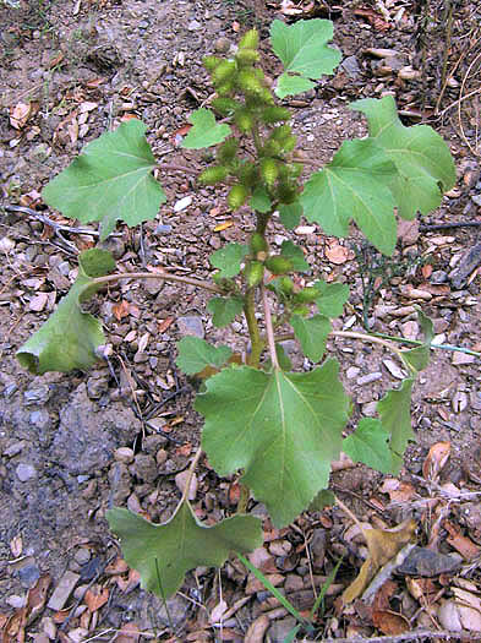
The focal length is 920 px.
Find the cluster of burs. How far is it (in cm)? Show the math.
Pixel: (253, 124)
Endpoints: (242, 37), (272, 203)
Size in pixels = √((272 − 242)² + (203 − 37)²) = 169 px
Actual size ≈ 11.2 cm
Depth = focal length × actual size ÷ size in pixels = 920 × 11.2 ÷ 169 = 61.0 cm
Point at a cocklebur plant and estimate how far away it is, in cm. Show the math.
Pixel: (249, 284)
Endpoints: (219, 564), (293, 25)
Size in pixels = √((293 − 219)² + (564 − 25)²) = 544 px
Actual size ≈ 37.5 cm
Depth = focal length × actual size ÷ size in pixels = 920 × 37.5 ÷ 544 = 63.4 cm
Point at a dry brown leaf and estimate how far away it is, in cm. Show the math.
Pixel: (380, 554)
Endpoints: (343, 600), (409, 518)
Size in pixels = √((409 − 343)² + (600 − 518)²) = 105 px
Actual size ≈ 7.5 cm
Depth = focal length × actual size ÷ size in pixels = 920 × 7.5 ÷ 105 = 65.7 cm
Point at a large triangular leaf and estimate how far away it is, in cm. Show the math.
Pixel: (275, 431)
Endpoints: (224, 369), (321, 488)
Size in pixels = √((321 − 224)² + (488 − 369)²) = 154 px
Actual size ≈ 9.9 cm
Depth = focal length × actual size ÷ size in pixels = 920 × 9.9 ÷ 154 = 59.1 cm
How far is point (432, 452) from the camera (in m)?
0.773
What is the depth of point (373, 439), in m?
0.660
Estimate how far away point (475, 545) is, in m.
0.710
